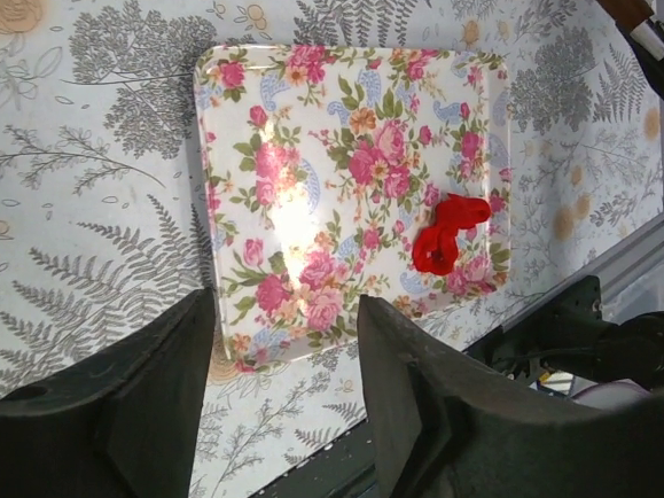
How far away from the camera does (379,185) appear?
39.2cm

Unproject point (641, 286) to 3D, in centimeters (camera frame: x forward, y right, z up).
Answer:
(68.8, 41.2, -5.0)

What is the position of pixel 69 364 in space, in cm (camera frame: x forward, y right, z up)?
(27.6, -15.4, -6.8)

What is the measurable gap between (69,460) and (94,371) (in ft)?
0.105

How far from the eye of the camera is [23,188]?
25.1 cm

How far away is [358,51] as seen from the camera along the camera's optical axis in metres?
0.350

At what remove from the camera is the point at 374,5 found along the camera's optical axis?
37.3 cm

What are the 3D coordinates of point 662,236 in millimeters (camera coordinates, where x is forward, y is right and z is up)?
(706, 450, 17)

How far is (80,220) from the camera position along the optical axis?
27.1cm

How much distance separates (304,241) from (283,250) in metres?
0.018

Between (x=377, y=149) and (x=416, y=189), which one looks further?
(x=416, y=189)

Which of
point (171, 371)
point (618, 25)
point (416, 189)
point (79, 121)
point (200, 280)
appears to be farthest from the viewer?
point (618, 25)

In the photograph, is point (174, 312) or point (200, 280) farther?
point (200, 280)

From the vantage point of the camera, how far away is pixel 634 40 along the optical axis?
46.2cm

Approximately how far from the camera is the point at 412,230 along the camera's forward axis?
419mm

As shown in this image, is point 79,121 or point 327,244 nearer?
point 79,121

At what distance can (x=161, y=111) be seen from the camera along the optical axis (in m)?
0.290

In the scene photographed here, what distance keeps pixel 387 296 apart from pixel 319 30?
0.212 m

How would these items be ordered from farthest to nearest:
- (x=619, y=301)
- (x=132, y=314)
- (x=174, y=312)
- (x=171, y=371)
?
1. (x=619, y=301)
2. (x=132, y=314)
3. (x=174, y=312)
4. (x=171, y=371)

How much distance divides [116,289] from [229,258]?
0.075 meters

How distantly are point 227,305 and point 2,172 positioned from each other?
0.508ft

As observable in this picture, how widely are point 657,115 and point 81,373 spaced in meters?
0.758

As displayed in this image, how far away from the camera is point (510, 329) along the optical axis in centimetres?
51.9
